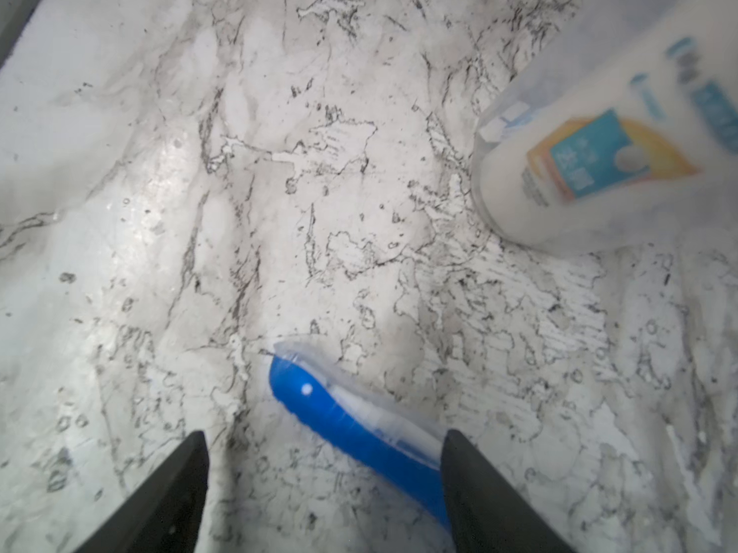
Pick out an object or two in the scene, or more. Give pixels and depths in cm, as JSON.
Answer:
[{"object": "toothbrush", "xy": [311, 403], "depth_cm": 10.5}]

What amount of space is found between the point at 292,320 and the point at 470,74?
0.442 ft

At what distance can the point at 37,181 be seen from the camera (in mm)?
102

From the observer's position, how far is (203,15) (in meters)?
0.128

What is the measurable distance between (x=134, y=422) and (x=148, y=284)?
0.043m

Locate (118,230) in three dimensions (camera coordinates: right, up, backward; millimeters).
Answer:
(-89, 15, -108)

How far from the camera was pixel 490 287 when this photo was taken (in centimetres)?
14.7

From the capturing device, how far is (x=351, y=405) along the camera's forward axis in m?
0.109

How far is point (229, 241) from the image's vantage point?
0.388ft

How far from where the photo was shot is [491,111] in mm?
153

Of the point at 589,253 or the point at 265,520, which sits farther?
the point at 589,253

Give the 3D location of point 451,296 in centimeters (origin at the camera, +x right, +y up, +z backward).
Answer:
(3.2, -0.7, -14.1)

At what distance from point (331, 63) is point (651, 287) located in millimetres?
175

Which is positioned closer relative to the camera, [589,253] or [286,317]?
[286,317]

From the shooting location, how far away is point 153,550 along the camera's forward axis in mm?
63

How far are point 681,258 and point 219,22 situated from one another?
0.235m

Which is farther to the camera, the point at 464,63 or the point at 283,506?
the point at 464,63

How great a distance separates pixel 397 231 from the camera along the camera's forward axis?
0.138m
